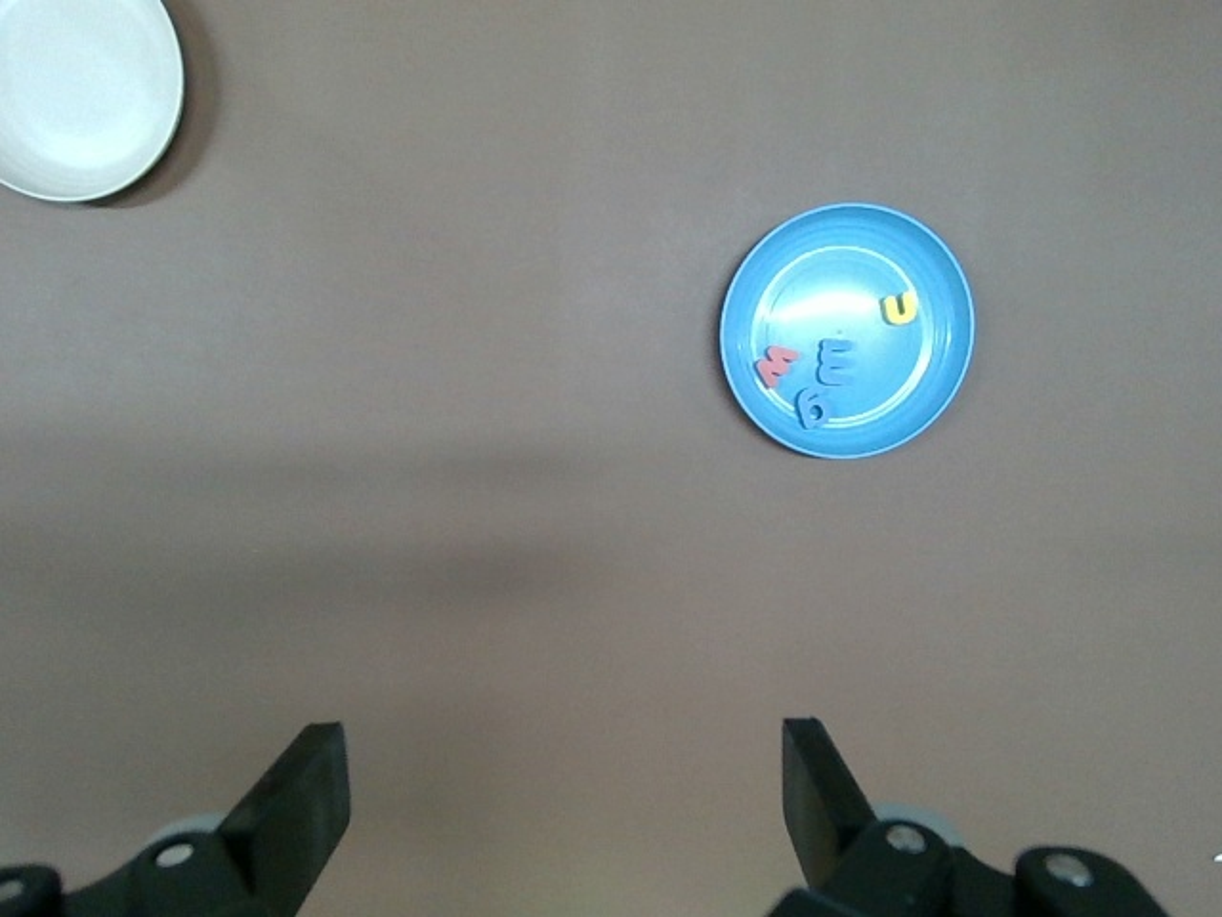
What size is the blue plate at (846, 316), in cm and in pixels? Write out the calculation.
True size ≈ 19.7 cm
Opposite edges: (846, 205), (846, 457)
Size in pixels = 457 - 205 = 252 px
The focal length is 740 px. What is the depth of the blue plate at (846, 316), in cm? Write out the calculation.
Distance from the camera = focal length · true size / size in pixels = 740 · 19.7 / 252 = 57.8 cm
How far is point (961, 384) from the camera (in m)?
0.60
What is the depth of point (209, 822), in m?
0.68
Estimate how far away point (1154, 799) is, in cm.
64.5
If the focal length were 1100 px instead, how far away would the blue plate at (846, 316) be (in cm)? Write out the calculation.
Distance from the camera = focal length · true size / size in pixels = 1100 · 19.7 / 252 = 86.0 cm
